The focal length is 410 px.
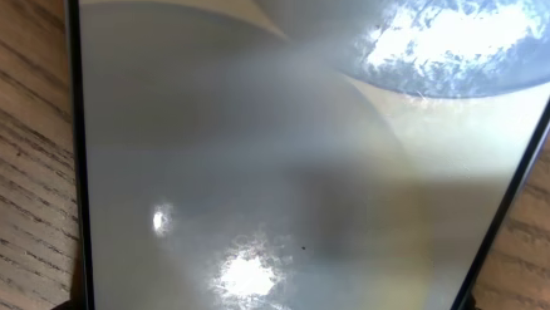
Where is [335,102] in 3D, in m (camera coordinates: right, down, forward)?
(0.011, -0.009, 0.071)

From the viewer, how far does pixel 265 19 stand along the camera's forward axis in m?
0.07

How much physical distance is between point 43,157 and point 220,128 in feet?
0.12

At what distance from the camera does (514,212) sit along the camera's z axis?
0.08 metres

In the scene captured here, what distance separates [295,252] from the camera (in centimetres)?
8.3

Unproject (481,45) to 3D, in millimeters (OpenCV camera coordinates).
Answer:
(34, -18, 67)

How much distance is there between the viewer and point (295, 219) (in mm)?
80

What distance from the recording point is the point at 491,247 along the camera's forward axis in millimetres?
83

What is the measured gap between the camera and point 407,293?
8.7cm

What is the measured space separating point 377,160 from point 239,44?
0.105 feet

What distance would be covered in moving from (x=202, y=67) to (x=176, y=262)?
42 millimetres

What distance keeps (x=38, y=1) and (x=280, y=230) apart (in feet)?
0.19

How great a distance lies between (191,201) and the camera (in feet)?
0.26

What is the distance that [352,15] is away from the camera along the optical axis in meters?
0.07

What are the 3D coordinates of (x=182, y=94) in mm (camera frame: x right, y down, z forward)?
(-16, -10, 72)

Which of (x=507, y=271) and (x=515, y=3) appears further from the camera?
(x=507, y=271)

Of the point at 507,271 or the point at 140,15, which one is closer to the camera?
the point at 140,15

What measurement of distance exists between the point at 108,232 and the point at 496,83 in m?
0.08

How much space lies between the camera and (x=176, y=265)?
0.09 metres

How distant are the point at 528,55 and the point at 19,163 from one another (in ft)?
0.31
